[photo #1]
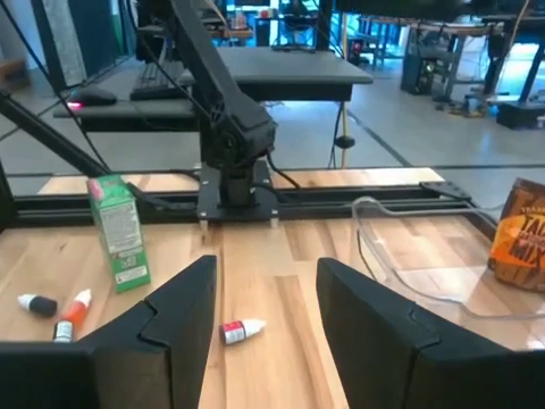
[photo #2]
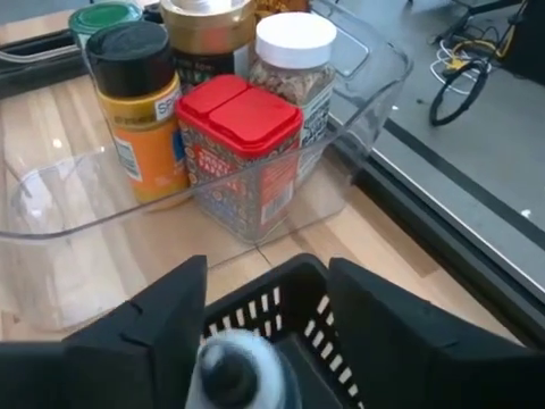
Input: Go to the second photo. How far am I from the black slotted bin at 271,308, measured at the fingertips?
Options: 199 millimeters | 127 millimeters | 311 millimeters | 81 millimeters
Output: 81 millimeters
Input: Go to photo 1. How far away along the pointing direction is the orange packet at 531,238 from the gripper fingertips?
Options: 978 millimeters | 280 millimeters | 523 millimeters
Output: 280 millimeters
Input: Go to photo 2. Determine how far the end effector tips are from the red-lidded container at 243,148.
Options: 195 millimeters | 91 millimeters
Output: 91 millimeters
